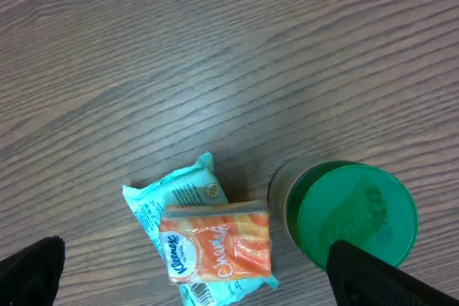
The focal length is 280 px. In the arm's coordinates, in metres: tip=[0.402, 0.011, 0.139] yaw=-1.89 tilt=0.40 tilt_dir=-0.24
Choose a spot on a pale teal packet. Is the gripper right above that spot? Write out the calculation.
Pale teal packet: at (189, 187)
Going straight down, the gripper lands at: (203, 194)
Gap right in the image ≈ -0.010 m
Gap up in the image ≈ 0.005 m
Image right, in the arm's axes = (cos(yaw), sin(yaw)) = (cos(-1.89), sin(-1.89)) = (-0.314, -0.949)
Image up, in the arm's axes = (-sin(yaw), cos(yaw)) = (0.949, -0.314)
Move = gap right · image right + gap up · image up = -0.010 · (-0.314, -0.949) + 0.005 · (0.949, -0.314) = (0.008, 0.008) m
Target = tip + move = (0.402, 0.011) + (0.008, 0.008) = (0.410, 0.019) m
Distance to move = √(0.008² + 0.008²) = 0.011 m
Lined up (within 0.02 m)? 0.011 < 0.02, so yes
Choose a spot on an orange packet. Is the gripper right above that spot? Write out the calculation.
Orange packet: at (213, 236)
Going straight down, the gripper lands at: (203, 194)
Gap right in the image ≈ 0.008 m
Gap up in the image ≈ -0.026 m
Image right, in the arm's axes = (cos(yaw), sin(yaw)) = (cos(-1.89), sin(-1.89)) = (-0.314, -0.949)
Image up, in the arm's axes = (-sin(yaw), cos(yaw)) = (0.949, -0.314)
Move = gap right · image right + gap up · image up = 0.008 · (-0.314, -0.949) + (-0.026) · (0.949, -0.314) = (-0.027, 0.001) m
Target = tip + move = (0.402, 0.011) + (-0.027, 0.001) = (0.375, 0.012) m
Distance to move = √((-0.027)² + 0.001²) = 0.027 m
Lined up (within 0.02 m)? 0.027 ≥ 0.02, so no
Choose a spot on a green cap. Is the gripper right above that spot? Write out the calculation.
Green cap: at (357, 207)
Going straight down, the gripper lands at: (203, 194)
Gap right in the image ≈ 0.087 m
Gap up in the image ≈ 0.002 m
Image right, in the arm's axes = (cos(yaw), sin(yaw)) = (cos(-1.89), sin(-1.89)) = (-0.314, -0.949)
Image up, in the arm's axes = (-sin(yaw), cos(yaw)) = (0.949, -0.314)
Move = gap right · image right + gap up · image up = 0.087 · (-0.314, -0.949) + 0.002 · (0.949, -0.314) = (-0.025, -0.083) m
Target = tip + move = (0.402, 0.011) + (-0.025, -0.083) = (0.377, -0.072) m
Distance to move = √((-0.025)² + (-0.083)²) = 0.087 m
Lined up (within 0.02 m)? 0.087 ≥ 0.02, so no
